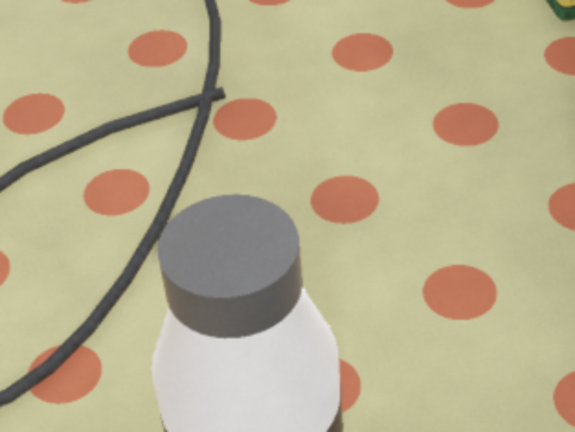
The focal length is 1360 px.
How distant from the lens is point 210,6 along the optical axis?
55.0 cm

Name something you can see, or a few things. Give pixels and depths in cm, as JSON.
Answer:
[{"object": "bottle", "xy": [252, 414], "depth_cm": 29.6}]

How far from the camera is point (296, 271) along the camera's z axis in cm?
28.5

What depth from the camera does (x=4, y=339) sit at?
0.439 meters

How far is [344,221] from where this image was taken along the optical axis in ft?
1.529

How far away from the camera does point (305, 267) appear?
45.2cm

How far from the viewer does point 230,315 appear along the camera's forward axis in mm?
279
